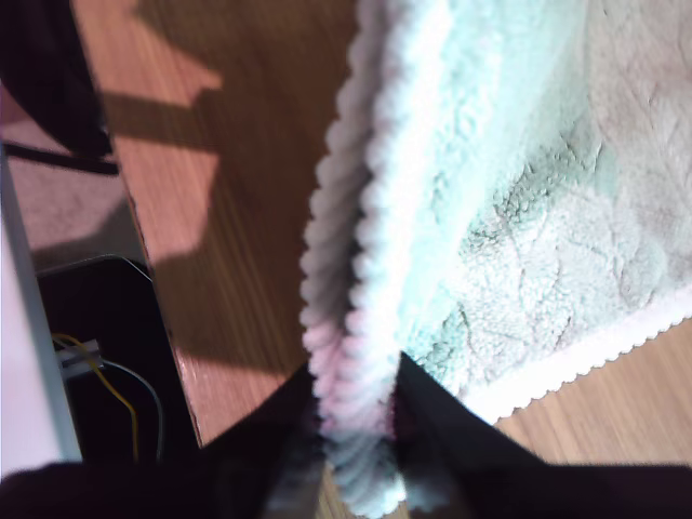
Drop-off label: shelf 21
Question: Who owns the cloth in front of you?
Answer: I can't tell who owns it from the photo.

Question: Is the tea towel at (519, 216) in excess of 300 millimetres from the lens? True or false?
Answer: False.

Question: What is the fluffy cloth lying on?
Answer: A wooden surface

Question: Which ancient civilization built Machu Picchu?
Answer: The Inca

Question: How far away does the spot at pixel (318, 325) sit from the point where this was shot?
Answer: Roughly 93 millimetres.

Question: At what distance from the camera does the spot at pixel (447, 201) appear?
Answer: Roughly 151 millimetres.

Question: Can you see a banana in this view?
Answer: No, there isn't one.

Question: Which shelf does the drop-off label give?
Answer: Shelf 21

